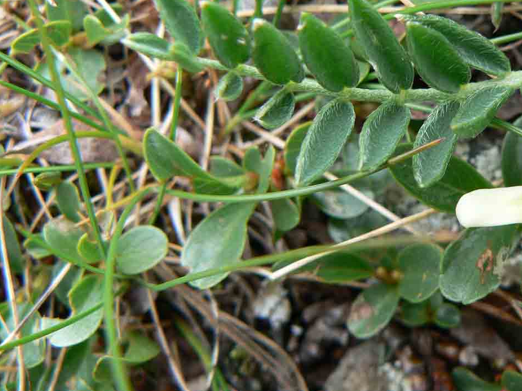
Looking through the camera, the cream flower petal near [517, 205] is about 11 centimetres away.
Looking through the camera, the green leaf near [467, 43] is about 11 centimetres away.
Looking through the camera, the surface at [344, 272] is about 13 centimetres away.
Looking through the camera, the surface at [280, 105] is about 11 centimetres away.
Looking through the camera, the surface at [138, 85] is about 15 centimetres away.
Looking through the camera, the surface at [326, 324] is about 15 centimetres away.
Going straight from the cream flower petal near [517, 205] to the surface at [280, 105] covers 3 centimetres.
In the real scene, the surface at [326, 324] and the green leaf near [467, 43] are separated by 6 centimetres, point to point.
